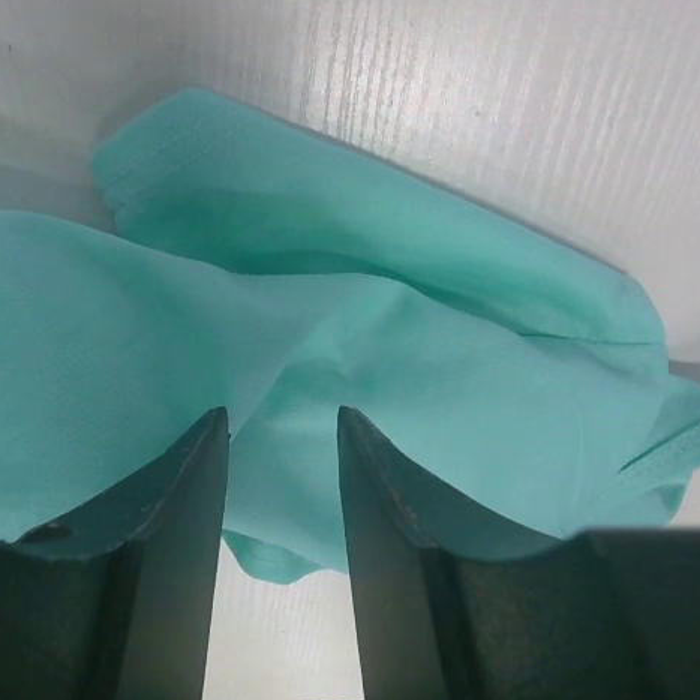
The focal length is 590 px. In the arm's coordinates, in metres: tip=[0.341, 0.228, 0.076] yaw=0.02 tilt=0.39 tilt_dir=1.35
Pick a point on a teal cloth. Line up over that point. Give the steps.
Teal cloth: at (6, 360)
Going straight down, the gripper lands at: (274, 374)
Error right in the image ~ -0.069 m
Error up in the image ~ 0.014 m
Image right, in the arm's axes = (cos(yaw), sin(yaw)) = (cos(0.02), sin(0.02)) = (1.000, 0.020)
Image up, in the arm's axes = (-sin(yaw), cos(yaw)) = (-0.020, 1.000)
Move = error right * image right + error up * image up = -0.069 * (1.000, 0.020) + 0.014 * (-0.020, 1.000) = (-0.069, 0.013) m
New position = tip + move = (0.341, 0.228) + (-0.069, 0.013) = (0.272, 0.241) m
Length of the move = sqrt((-0.069)**2 + 0.013**2) = 0.070 m
Lined up to begin with (within 0.02 m)? 0.070 >= 0.02, so no
